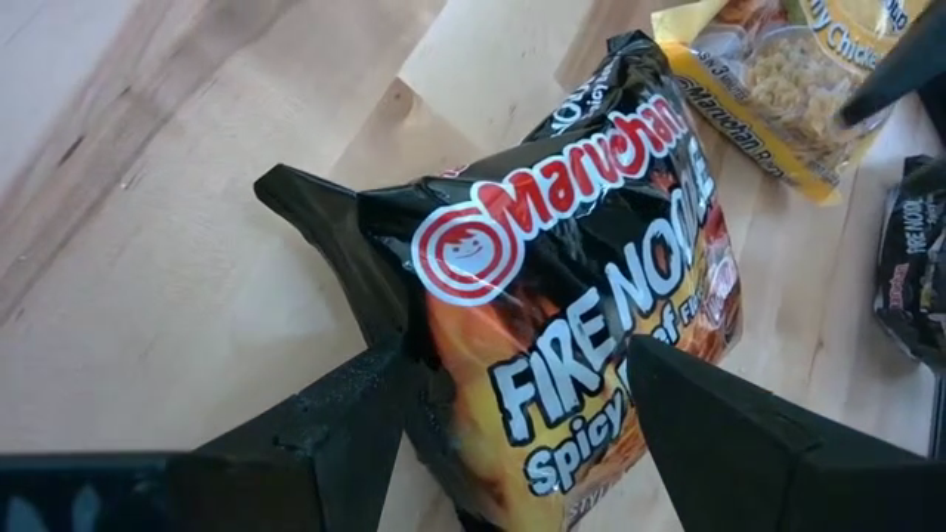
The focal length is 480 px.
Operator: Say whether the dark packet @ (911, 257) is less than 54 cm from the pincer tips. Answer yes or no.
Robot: yes
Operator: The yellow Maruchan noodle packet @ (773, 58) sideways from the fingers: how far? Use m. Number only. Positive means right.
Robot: 0.107
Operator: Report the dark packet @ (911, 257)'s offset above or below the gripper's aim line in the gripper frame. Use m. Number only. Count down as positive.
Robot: 0.038
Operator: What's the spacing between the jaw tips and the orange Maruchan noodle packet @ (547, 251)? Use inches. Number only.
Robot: 1.0
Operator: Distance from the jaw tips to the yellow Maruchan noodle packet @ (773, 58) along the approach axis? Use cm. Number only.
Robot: 10.9
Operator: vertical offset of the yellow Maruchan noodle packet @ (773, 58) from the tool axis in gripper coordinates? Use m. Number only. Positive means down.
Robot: -0.071
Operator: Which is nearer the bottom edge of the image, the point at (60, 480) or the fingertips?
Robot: the point at (60, 480)
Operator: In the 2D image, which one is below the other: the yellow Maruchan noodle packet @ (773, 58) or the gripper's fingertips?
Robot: the gripper's fingertips
